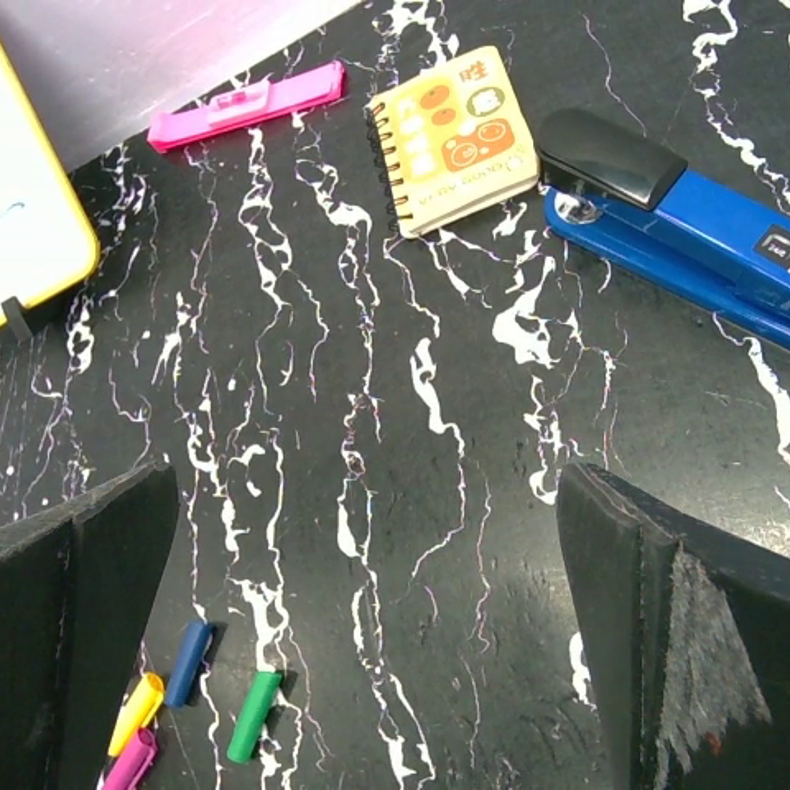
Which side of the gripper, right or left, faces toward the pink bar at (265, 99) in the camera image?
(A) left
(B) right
(A)
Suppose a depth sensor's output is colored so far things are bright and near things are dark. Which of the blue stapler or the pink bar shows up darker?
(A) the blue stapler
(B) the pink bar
(A)
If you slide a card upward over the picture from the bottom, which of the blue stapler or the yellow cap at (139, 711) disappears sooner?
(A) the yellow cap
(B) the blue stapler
(A)
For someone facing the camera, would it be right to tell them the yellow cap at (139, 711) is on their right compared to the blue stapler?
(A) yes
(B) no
(A)
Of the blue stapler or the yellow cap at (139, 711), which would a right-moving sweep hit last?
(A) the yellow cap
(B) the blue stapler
(B)
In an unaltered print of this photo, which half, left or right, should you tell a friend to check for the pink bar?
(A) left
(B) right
(A)
